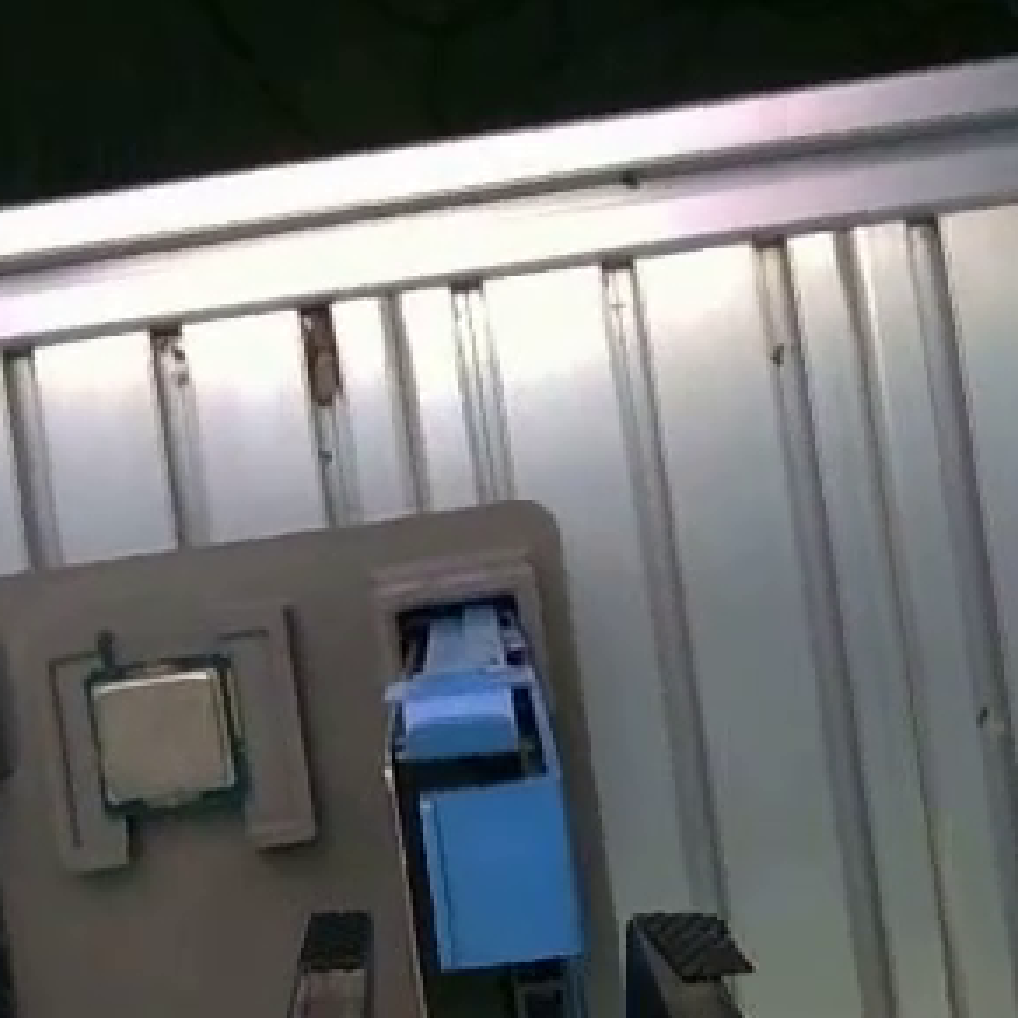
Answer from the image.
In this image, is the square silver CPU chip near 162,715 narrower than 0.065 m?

yes

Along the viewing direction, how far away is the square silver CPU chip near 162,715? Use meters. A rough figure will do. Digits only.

0.34

